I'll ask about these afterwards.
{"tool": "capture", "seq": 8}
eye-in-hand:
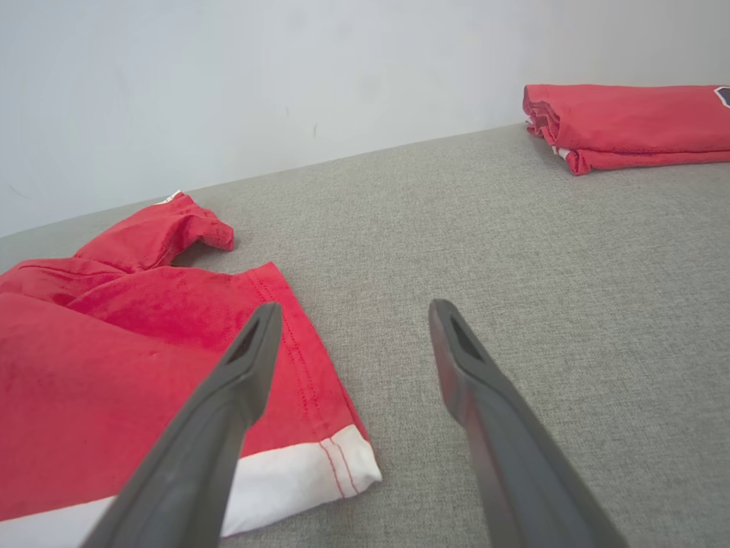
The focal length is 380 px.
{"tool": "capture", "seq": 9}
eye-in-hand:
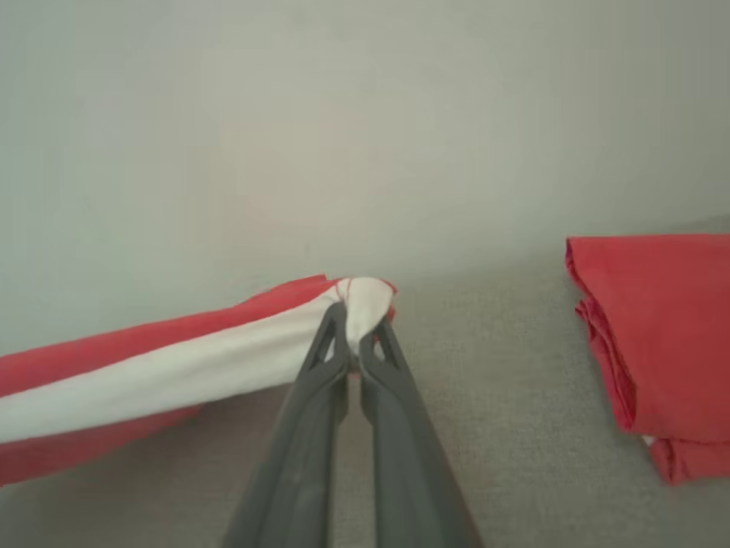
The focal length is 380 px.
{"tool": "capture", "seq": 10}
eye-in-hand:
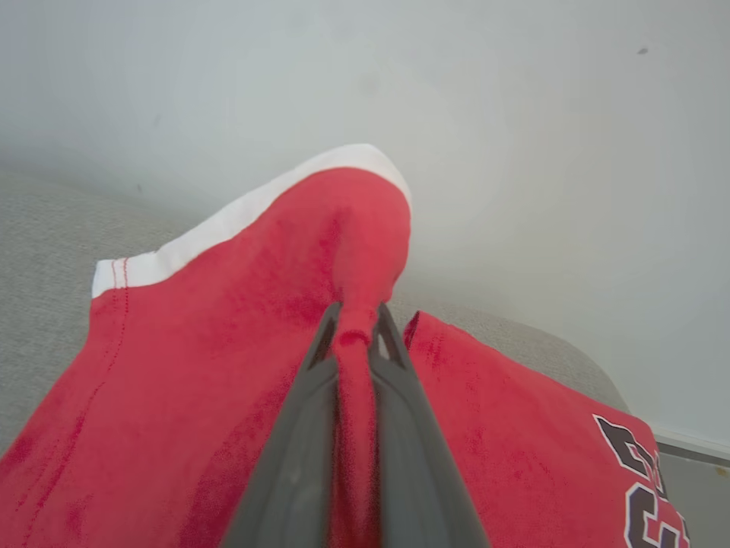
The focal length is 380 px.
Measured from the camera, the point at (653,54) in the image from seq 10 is 30.2 cm away.
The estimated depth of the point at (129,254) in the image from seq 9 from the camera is 52.8 cm.
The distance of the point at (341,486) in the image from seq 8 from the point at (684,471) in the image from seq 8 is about 12.6 cm.
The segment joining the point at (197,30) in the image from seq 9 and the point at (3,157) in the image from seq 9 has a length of 32.6 cm.
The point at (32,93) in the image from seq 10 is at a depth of 37.7 cm.
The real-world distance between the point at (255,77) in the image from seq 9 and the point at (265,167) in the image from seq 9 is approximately 9.3 cm.
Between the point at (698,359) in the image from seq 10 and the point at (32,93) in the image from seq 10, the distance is 88.3 cm.
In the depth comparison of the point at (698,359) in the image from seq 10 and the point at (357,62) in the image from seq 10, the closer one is the point at (357,62) in the image from seq 10.
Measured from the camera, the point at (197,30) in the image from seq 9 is 39.2 cm away.
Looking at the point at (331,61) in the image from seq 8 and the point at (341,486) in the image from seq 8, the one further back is the point at (331,61) in the image from seq 8.
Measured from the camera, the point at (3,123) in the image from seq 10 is 39.9 cm away.
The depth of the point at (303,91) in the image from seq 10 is 35.3 cm.
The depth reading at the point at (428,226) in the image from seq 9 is 46.1 cm.
